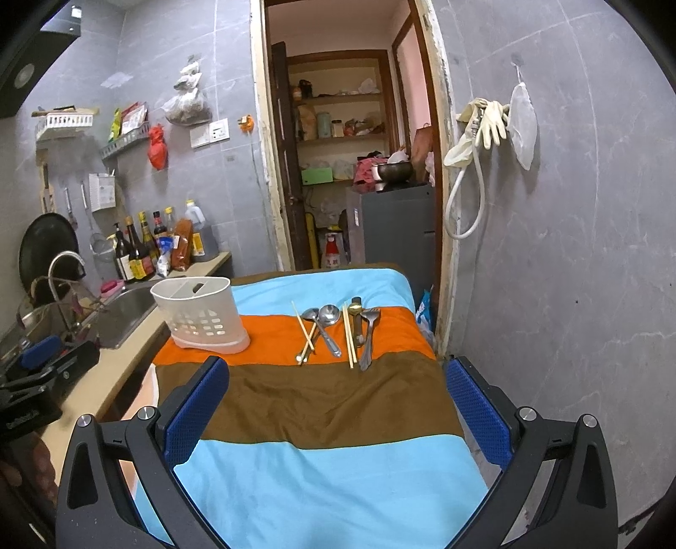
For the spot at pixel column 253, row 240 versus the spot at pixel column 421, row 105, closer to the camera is the spot at pixel column 253, row 240.
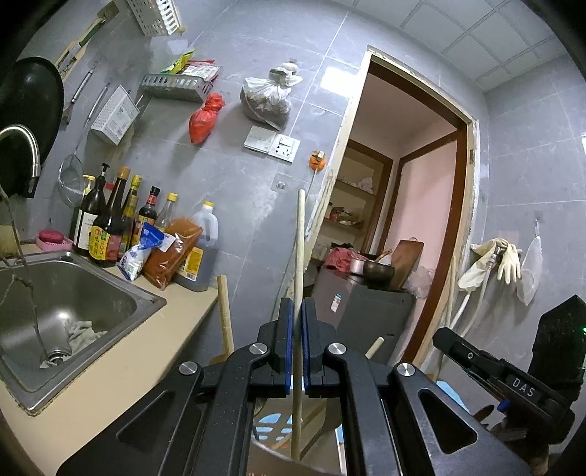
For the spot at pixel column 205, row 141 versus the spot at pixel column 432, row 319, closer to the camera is the spot at pixel column 205, row 141.
